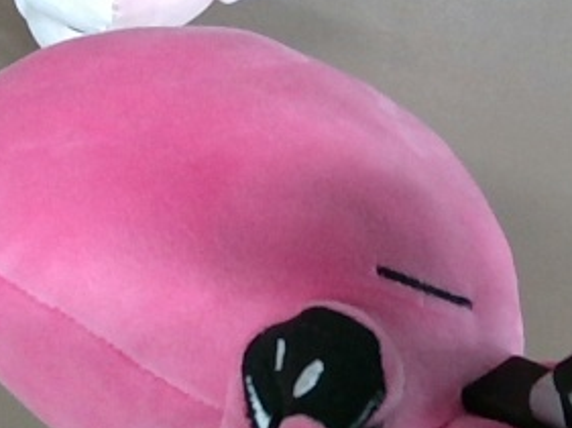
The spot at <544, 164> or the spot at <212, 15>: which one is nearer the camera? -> the spot at <212, 15>
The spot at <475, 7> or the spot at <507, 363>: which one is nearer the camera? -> the spot at <507, 363>
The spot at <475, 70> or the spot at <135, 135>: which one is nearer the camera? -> the spot at <135, 135>
